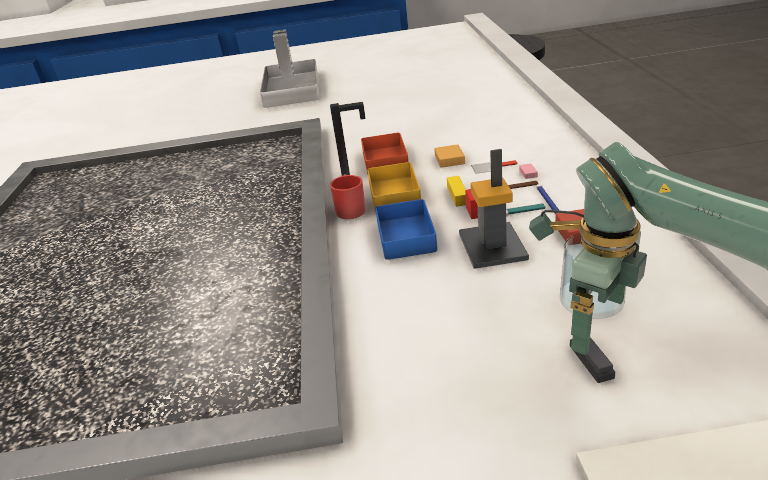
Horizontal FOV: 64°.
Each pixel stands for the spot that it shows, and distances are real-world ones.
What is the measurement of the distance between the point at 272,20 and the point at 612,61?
2.57m

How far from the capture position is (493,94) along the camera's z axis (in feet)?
5.90

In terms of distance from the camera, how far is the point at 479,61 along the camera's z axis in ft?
6.82

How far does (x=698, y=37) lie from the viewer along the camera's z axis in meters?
4.83

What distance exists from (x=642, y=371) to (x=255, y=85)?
1.69 metres

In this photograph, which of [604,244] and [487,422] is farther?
[487,422]

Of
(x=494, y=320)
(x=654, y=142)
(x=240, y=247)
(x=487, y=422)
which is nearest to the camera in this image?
(x=487, y=422)

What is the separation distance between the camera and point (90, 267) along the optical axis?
1.20 meters

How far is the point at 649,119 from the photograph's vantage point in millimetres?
3634

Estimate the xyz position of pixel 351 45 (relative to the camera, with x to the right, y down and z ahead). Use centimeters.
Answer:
(-13.0, -77.6, 244.4)

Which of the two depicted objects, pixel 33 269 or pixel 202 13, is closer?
pixel 33 269

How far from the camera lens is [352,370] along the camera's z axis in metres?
0.90

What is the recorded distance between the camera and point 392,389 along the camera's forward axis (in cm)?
86.1

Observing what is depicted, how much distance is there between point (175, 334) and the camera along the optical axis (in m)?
1.00

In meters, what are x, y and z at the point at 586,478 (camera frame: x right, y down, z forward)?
(0.232, 0.273, 0.701)

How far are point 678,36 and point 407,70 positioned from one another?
12.395 feet

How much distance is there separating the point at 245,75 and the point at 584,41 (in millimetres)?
3714

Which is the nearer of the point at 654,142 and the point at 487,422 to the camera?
the point at 487,422

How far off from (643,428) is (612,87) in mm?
3810

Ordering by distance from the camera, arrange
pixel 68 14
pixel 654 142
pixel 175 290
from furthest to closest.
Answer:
pixel 68 14
pixel 654 142
pixel 175 290

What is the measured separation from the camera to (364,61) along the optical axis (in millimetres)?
2235

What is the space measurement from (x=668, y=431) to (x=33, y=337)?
38.75 inches

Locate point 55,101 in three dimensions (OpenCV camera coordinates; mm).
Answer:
(-1211, -511, 2258)
